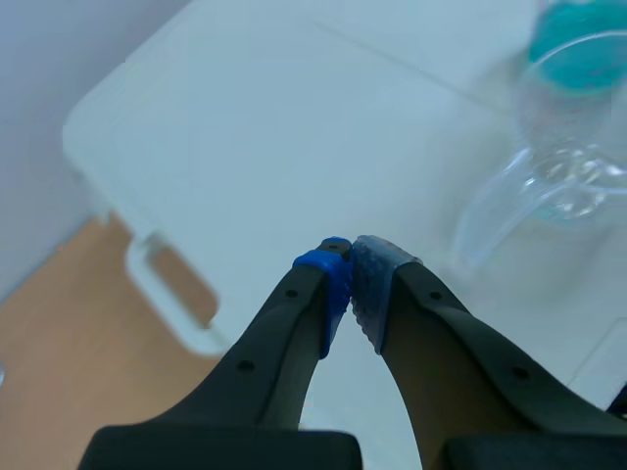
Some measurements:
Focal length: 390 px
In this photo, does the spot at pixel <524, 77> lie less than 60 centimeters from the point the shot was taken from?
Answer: Yes
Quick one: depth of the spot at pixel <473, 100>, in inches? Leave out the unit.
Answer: 12.4
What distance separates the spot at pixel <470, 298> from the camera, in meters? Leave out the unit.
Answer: 0.254
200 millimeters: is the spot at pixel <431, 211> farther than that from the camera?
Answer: Yes
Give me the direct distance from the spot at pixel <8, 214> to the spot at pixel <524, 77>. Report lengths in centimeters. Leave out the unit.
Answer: 68.6
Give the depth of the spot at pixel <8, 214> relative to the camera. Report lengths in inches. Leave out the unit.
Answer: 22.4
